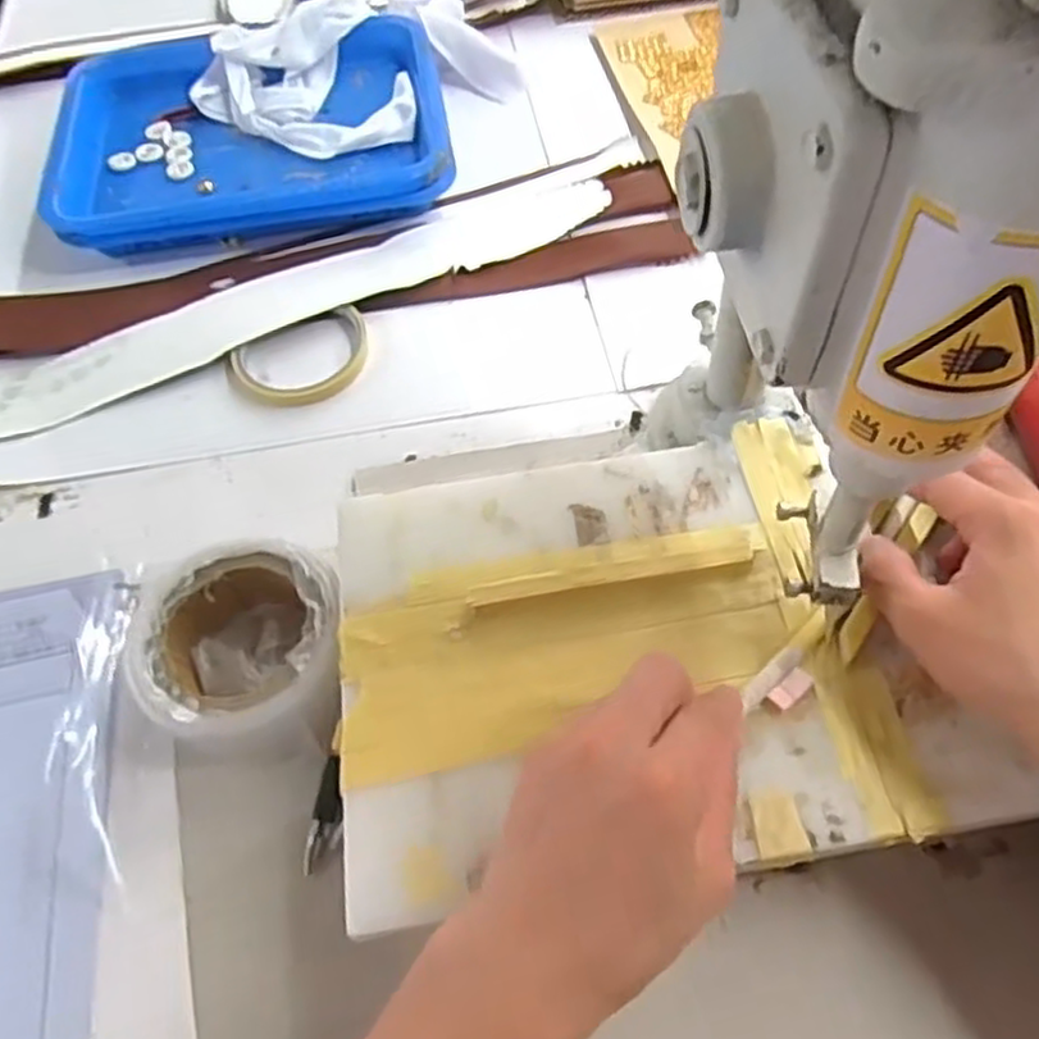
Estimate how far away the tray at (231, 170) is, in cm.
67.6
